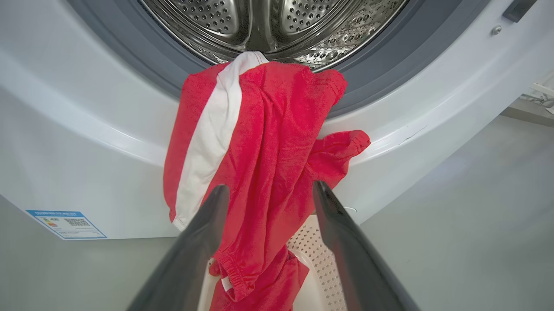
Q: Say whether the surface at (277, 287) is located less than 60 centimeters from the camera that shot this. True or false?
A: true
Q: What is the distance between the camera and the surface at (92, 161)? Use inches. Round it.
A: 8
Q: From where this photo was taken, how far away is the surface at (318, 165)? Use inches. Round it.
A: 9
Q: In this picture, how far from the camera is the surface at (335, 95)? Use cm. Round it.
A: 20
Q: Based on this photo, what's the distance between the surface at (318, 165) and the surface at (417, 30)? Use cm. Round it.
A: 17
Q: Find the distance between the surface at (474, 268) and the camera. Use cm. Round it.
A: 53
